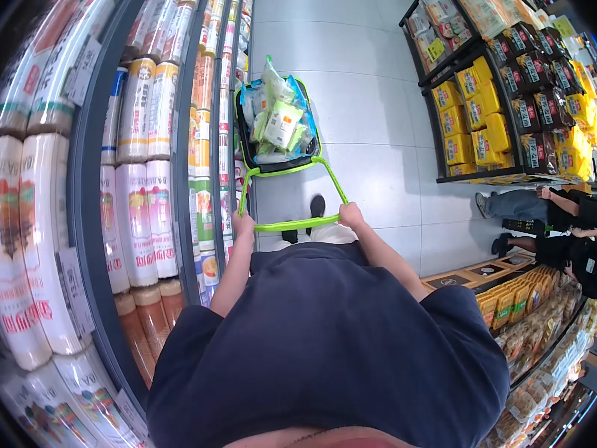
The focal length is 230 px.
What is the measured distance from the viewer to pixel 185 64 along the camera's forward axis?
1.449 ft

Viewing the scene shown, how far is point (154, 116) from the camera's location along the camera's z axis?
0.385m

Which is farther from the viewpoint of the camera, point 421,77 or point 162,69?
point 421,77

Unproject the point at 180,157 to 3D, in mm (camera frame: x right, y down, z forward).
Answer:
(-274, -155, 463)

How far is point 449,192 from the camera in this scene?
162.3cm

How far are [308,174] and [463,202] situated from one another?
1.407 m

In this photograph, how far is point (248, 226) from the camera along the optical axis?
24.53 inches

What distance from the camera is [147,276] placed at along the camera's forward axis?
14.41 inches

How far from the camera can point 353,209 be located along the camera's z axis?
2.162 ft

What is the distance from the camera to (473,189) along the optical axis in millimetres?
1622

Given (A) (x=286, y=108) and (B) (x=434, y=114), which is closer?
(A) (x=286, y=108)

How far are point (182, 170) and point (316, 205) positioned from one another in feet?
3.674

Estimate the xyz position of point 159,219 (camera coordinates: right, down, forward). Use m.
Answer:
(-0.289, -0.010, 0.415)

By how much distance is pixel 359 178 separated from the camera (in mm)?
1596

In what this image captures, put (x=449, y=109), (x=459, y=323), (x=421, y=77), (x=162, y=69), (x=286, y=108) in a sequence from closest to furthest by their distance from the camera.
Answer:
(x=459, y=323)
(x=162, y=69)
(x=286, y=108)
(x=449, y=109)
(x=421, y=77)

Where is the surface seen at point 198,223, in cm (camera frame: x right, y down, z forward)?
(-33.1, -0.1, 71.1)

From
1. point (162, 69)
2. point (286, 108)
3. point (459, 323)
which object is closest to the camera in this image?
point (459, 323)

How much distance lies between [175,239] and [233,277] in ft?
0.532

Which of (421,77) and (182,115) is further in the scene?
(421,77)

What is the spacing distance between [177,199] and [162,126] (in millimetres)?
173

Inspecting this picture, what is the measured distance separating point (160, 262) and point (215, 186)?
16.79 inches

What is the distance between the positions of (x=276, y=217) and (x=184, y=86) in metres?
1.105

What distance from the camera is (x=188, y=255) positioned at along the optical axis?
0.483 meters
